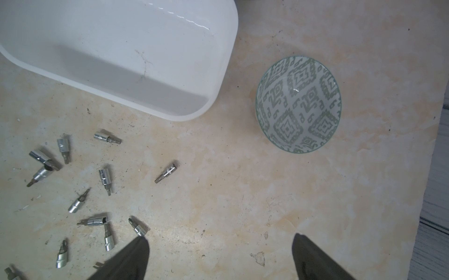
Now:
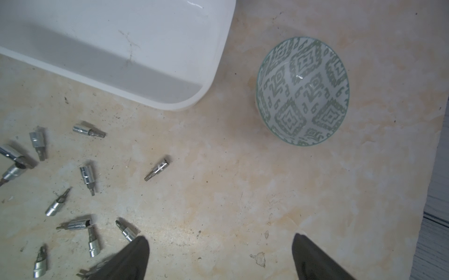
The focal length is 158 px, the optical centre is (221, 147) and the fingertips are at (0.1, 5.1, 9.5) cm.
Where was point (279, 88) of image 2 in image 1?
[278, 100]
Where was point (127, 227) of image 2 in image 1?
[139, 224]
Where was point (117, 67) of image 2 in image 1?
[132, 82]
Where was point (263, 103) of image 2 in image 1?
[262, 114]
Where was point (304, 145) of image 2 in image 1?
[300, 152]
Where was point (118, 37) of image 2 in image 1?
[134, 56]
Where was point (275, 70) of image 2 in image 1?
[274, 84]
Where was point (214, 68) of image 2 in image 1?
[219, 83]
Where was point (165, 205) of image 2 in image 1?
[172, 205]
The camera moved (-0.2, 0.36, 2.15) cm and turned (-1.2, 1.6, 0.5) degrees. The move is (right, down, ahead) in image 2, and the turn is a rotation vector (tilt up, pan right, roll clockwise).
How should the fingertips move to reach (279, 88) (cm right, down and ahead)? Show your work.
Match in image 1: (278, 100)
Lens distortion: small
Without the rotation = (278, 100) rotated by (1.2, -1.6, -0.5) degrees = (273, 96)
Parallax in y = 96 - 88 = 8 px, too small to triangulate
Estimated depth: about 22.6 cm
Right of the camera: about 8.3 cm
Down from the camera: about -7.9 cm
From the fingertips = (right, down, depth) - fingertips = (8.3, -7.9, 22.6) - (0.1, 5.1, 9.5) = (8.2, -13.0, 13.1) cm
Between the fingers? no
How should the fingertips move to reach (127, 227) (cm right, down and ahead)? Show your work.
Match in image 1: (139, 224)
Lens distortion: small
Without the rotation = (139, 224) rotated by (1.2, -1.6, -0.5) degrees = (135, 222)
Parallax in x = 135 - 127 = 8 px, too small to triangulate
Estimated depth: about 21.4 cm
Right of the camera: about -12.7 cm
Down from the camera: about 10.1 cm
From the fingertips = (right, down, depth) - fingertips = (-12.7, 10.1, 21.4) - (0.1, 5.1, 9.5) = (-12.8, 5.0, 11.9) cm
Between the fingers? no
